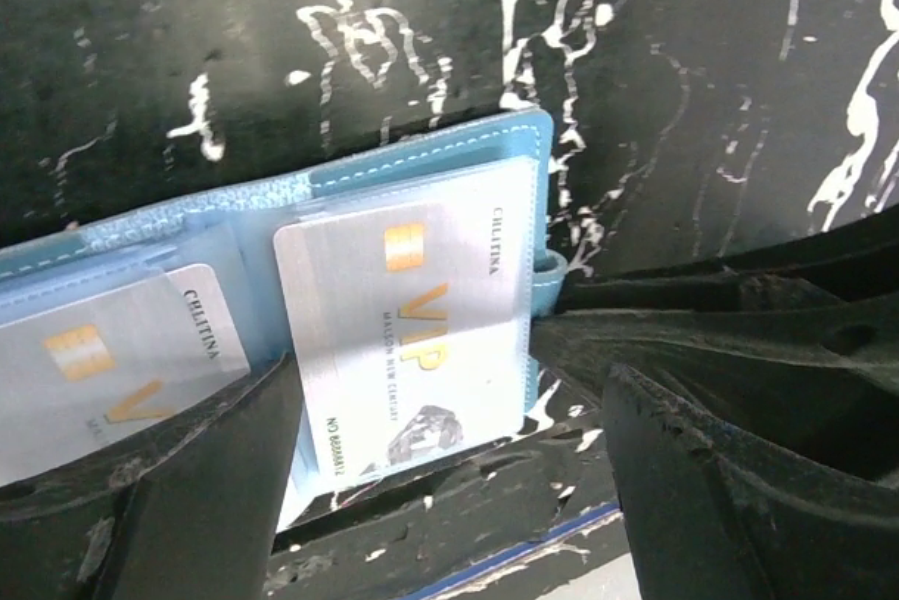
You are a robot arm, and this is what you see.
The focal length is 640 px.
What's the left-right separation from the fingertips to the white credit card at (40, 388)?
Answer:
To line the gripper up with the white credit card at (40, 388), it needs to move 7.8cm to the left.
